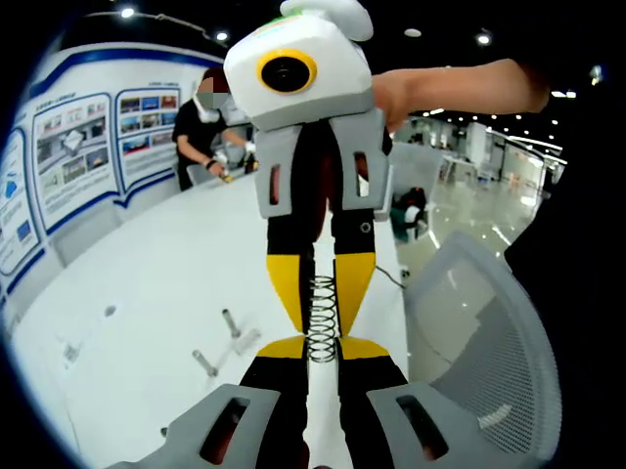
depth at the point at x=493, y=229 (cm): 246.1
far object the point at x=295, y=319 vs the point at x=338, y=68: point at x=295, y=319
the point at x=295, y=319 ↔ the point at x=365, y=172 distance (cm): 9.0
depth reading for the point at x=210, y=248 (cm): 51.0
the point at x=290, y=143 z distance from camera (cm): 11.4
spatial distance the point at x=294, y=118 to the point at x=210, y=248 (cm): 49.9
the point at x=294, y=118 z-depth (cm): 10.4
